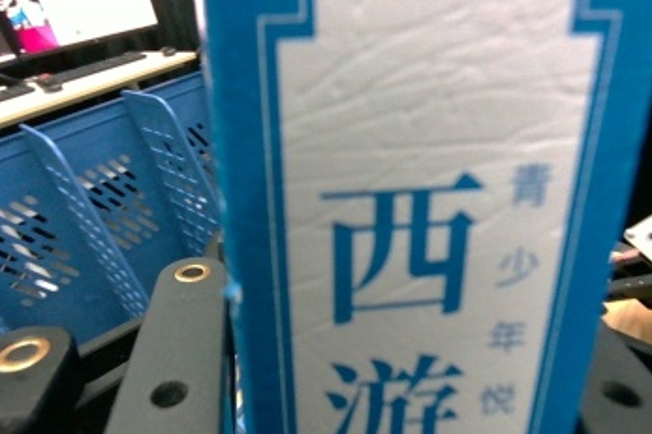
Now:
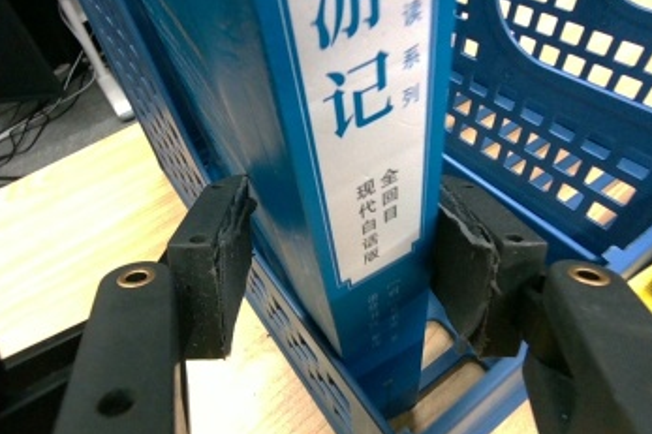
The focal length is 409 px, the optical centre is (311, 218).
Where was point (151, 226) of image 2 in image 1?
out of view
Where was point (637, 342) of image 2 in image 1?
on the gripper
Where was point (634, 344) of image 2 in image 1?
on the gripper
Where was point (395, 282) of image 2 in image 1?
out of view
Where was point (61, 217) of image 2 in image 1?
out of view
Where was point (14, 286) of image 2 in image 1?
out of view
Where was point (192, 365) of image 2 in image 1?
out of view
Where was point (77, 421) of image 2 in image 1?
on the gripper
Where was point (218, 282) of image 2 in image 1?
out of view
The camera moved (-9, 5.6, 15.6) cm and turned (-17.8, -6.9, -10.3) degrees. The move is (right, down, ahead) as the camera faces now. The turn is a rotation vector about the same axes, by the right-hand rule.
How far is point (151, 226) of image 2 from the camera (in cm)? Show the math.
Same point in image 1: out of view, so can't triangulate
Estimated depth ≈ 27.6 cm
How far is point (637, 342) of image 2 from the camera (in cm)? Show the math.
Same point in image 1: it moves with the camera, so can't triangulate
Estimated depth ≈ 5.6 cm
